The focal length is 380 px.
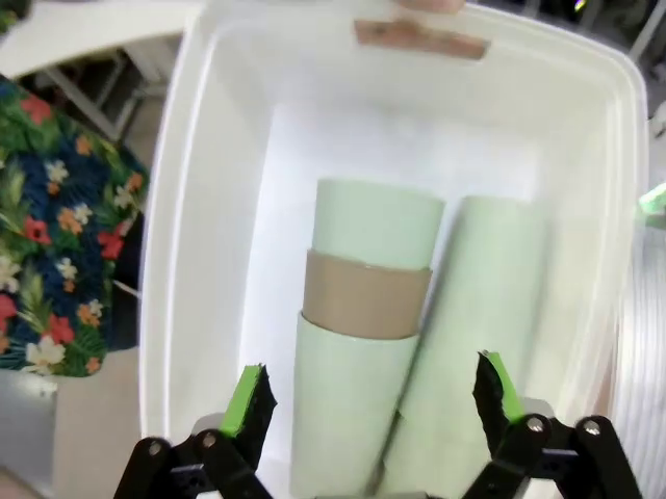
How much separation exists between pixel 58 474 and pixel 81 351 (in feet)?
5.05

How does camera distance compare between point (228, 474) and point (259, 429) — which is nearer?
point (228, 474)

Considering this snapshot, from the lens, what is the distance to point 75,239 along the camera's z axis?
0.46 m

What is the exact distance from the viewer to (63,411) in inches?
53.32

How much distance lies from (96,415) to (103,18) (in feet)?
5.06

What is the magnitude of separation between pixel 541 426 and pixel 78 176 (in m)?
0.57

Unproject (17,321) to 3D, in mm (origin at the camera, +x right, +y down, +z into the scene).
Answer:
(-400, 83, 350)

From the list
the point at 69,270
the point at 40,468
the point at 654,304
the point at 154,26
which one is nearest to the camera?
the point at 69,270

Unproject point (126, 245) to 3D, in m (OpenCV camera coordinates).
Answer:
(-0.352, -0.017, 0.574)

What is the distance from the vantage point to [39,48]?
78.8cm

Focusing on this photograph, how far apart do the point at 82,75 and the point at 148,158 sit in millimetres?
1068

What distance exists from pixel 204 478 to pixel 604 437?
109mm

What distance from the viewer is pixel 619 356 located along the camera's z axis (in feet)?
1.61

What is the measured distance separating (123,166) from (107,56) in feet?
7.26

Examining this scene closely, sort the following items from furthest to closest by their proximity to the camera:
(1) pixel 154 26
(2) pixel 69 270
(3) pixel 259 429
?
1. (1) pixel 154 26
2. (2) pixel 69 270
3. (3) pixel 259 429

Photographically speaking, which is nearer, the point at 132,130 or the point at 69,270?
the point at 69,270

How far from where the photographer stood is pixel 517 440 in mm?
81

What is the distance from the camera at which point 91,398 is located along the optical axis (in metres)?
1.36

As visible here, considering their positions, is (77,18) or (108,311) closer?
(108,311)

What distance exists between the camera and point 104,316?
0.52 meters

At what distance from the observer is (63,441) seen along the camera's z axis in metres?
1.30

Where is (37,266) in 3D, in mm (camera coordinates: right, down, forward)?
(-398, 15, 397)

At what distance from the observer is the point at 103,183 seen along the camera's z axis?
489mm
